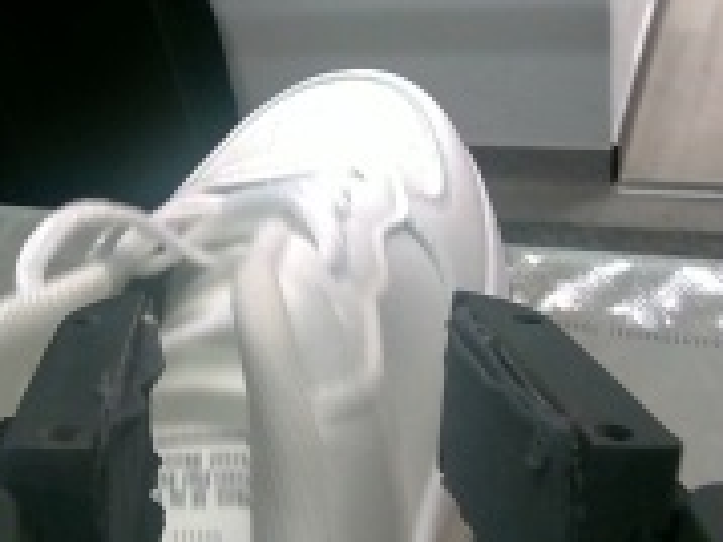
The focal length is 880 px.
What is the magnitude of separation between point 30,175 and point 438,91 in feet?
2.492

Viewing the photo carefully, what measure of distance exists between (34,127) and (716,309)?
1.311m

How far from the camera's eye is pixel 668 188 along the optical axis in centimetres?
166.4

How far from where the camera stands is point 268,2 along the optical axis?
1664mm

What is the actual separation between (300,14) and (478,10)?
325 mm

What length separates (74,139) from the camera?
56.43 inches

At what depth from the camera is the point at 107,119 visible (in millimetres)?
1401

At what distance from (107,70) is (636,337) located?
1.249 m

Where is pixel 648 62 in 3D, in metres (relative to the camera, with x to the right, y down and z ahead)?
(0.578, -0.426, 1.944)

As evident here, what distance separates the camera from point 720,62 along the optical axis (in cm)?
194.3

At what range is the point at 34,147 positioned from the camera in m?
1.391

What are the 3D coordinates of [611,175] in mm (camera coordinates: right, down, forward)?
(445, -170, 1698)

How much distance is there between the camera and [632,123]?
71.32 inches

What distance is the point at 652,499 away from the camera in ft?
0.249
